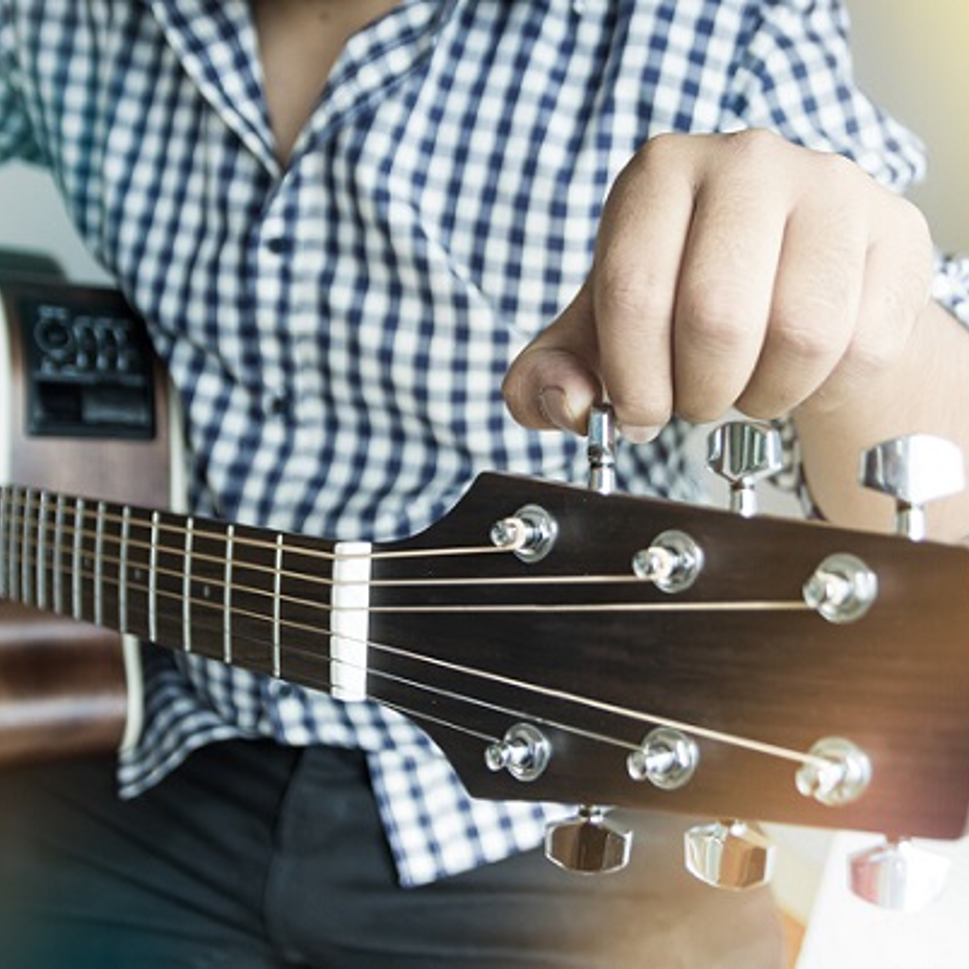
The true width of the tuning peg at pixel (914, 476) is 1 inch.
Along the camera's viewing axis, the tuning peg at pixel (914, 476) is 17 inches out.
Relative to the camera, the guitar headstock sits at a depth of 19 inches.
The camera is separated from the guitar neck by 26 inches.
